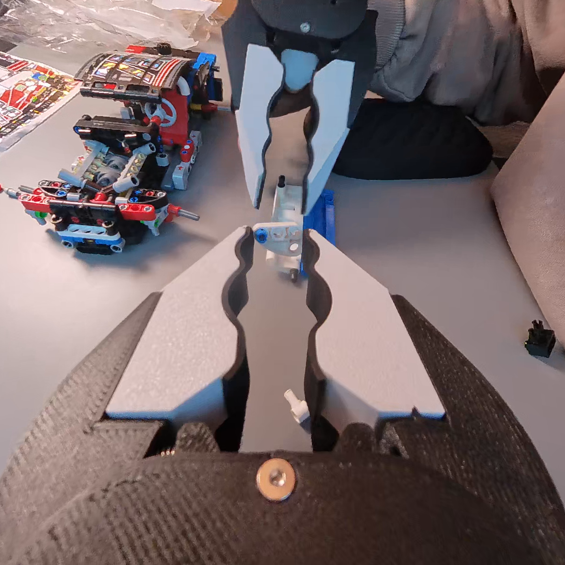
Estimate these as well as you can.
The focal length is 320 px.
Question: Give me the range from the camera to the spot at column 405, row 39.
Answer: Approximately 263 mm.

Question: How far would I have to move to get from the spot at column 533, row 135 to the spot at column 449, row 411 in a straight line?
Answer: Approximately 278 mm.

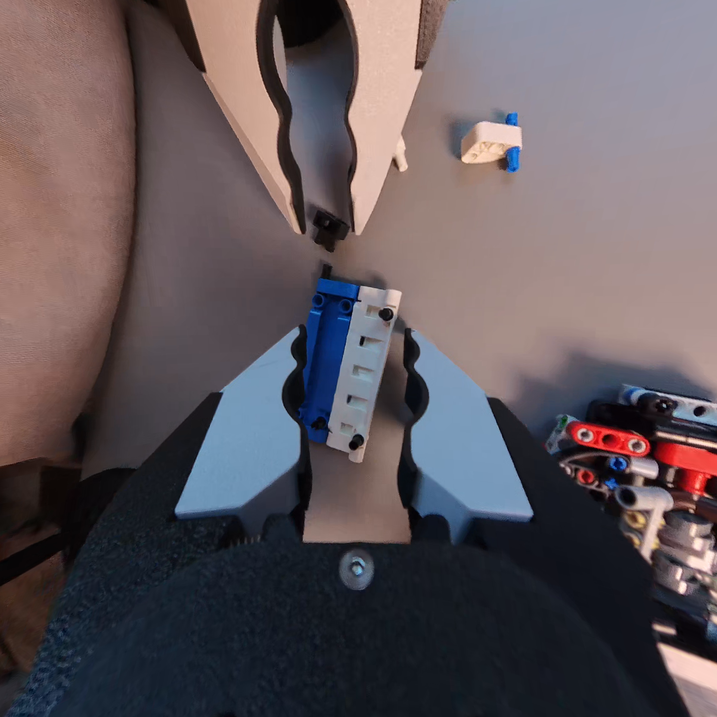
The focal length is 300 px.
Question: Give me the range from the camera to the spot at column 408, row 437.
Answer: Approximately 79 mm.

Question: How far would I have to move to get from the spot at column 408, row 437 to the spot at column 205, row 579 in a straight line?
Answer: Approximately 51 mm.

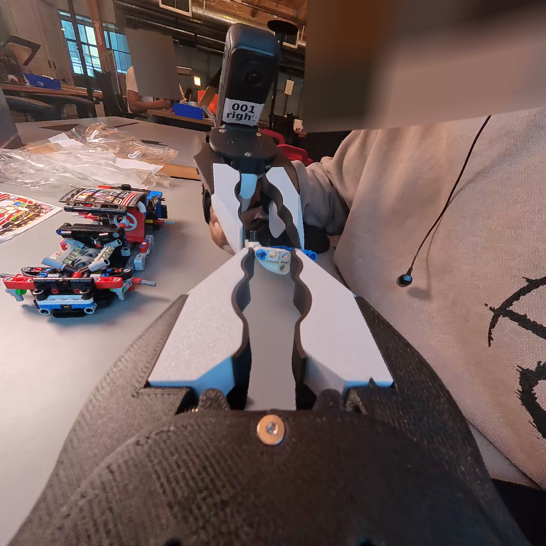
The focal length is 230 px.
Question: Give me the range from the camera to the spot at column 55, row 370.
Answer: Approximately 167 mm.

Question: How far would I have to move to get from the spot at column 50, row 84 to the spot at column 144, row 242 in a straight line?
Answer: Approximately 3997 mm.

